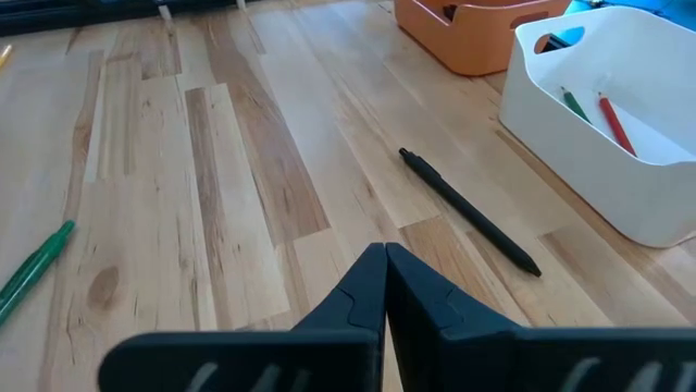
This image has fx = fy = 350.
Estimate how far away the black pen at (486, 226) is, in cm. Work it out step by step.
Real size ~ 14.3 cm
Edges: (400, 148), (540, 276)
Apparent size = sqrt((540 - 400)**2 + (276 - 148)**2) = 190 px
Distance from the camera = focal length * real size / apparent size = 350 * 14.3 / 190 = 26.3 cm
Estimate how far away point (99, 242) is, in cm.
24.6
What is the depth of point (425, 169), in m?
0.29
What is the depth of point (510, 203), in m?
0.27
